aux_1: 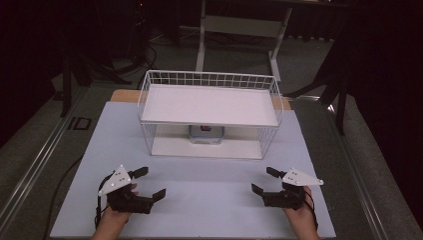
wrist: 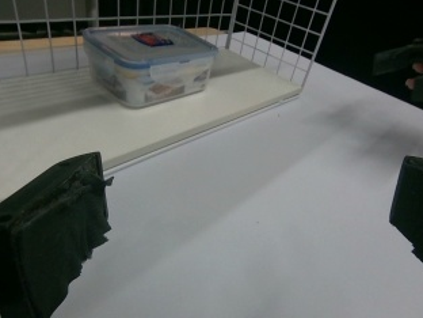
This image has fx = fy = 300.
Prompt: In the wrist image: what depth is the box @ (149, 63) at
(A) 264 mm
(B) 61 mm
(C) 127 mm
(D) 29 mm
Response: (A)

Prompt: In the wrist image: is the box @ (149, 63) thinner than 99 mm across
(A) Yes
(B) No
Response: (B)

